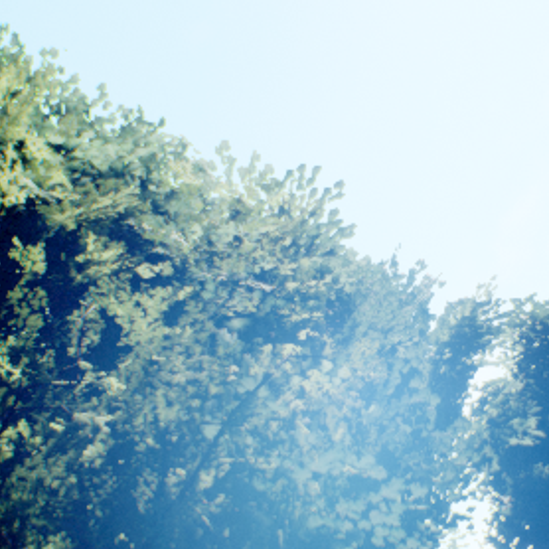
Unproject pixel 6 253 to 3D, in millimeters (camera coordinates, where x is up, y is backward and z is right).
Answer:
(429, -19015, -6861)

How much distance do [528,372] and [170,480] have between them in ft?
159

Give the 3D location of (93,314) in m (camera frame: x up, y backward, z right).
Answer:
(-0.91, -14.01, -3.50)

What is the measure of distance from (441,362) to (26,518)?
105 ft

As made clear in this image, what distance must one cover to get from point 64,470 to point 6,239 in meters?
11.3

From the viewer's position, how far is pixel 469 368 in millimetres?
38119

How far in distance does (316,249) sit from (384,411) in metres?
11.7

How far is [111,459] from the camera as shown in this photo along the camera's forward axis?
11.2 m

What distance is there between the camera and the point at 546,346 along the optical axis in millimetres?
58650

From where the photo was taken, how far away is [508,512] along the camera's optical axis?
4979cm

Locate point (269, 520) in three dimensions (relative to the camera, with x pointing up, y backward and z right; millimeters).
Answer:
(-6601, -16778, -12)

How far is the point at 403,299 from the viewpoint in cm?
3883

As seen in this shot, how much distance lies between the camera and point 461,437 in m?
39.8

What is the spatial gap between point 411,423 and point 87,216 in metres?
14.0

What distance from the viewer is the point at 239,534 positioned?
56.6 feet

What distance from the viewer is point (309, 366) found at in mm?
30201

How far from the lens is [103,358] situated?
65.4ft
